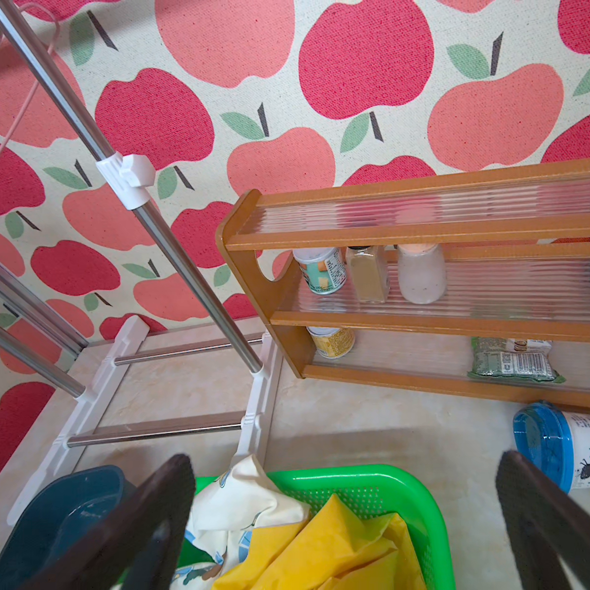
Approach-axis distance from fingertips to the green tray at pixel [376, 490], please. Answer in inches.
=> Estimated 6.9 inches.
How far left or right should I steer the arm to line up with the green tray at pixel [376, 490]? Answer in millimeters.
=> From here, 38 millimeters right.
